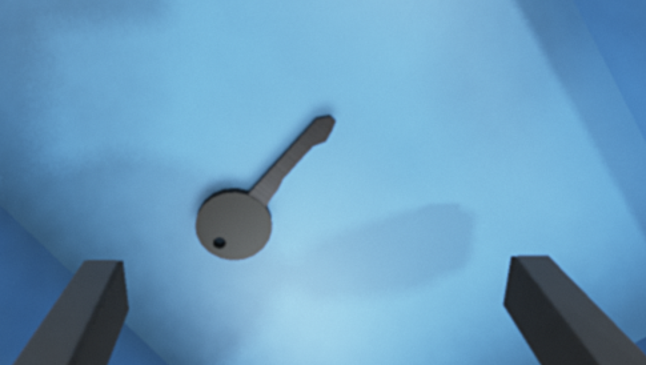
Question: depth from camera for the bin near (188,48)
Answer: Estimated at 14.7 cm.

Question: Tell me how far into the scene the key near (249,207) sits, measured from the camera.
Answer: Estimated at 16.4 cm.

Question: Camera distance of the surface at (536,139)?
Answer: The surface at (536,139) sits about 16.9 cm away.

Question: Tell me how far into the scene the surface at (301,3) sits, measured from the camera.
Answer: Roughly 14.5 cm from the viewpoint.

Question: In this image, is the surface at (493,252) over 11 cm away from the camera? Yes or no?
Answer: Yes

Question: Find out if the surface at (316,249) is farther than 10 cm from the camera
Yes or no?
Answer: Yes

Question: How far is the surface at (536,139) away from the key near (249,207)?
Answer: Estimated: 8.5 cm.

